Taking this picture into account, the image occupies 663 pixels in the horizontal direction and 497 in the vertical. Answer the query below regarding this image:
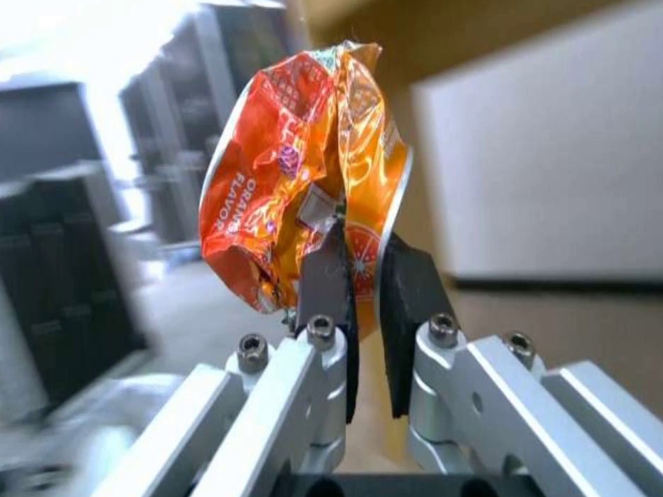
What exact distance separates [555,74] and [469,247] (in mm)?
455

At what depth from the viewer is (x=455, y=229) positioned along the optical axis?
118.3cm

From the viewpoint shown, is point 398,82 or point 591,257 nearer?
point 398,82

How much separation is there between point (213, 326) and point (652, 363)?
1.584m

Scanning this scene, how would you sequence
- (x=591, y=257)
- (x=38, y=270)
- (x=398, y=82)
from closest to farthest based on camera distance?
(x=398, y=82) → (x=591, y=257) → (x=38, y=270)

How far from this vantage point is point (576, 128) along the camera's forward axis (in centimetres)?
88.4

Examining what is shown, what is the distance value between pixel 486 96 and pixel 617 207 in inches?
15.74

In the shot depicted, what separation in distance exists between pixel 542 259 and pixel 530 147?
0.857 ft

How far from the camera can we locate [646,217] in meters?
0.847

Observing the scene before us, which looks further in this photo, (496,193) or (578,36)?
(496,193)

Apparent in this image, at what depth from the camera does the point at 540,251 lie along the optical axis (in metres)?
1.028

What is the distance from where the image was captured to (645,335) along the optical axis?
0.809m

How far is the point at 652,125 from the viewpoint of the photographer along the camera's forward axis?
793mm

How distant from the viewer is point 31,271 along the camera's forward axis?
4.125ft

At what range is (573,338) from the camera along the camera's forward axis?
0.874 meters

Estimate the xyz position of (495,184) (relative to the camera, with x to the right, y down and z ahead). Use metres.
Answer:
(0.503, -0.148, 1.054)

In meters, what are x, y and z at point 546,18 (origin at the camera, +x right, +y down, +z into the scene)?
(0.408, -0.327, 0.646)

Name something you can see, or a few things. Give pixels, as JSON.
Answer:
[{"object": "crumpled orange wrapper", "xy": [307, 169]}]
